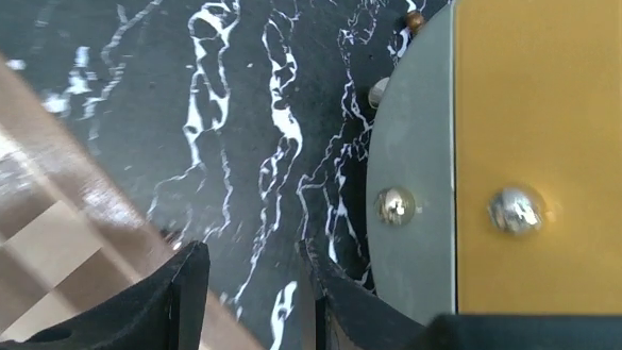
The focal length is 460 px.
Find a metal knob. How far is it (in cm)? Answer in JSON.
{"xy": [393, 204], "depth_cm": 26.3}
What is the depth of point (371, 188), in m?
0.296
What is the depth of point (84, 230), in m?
0.227
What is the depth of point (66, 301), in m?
0.223
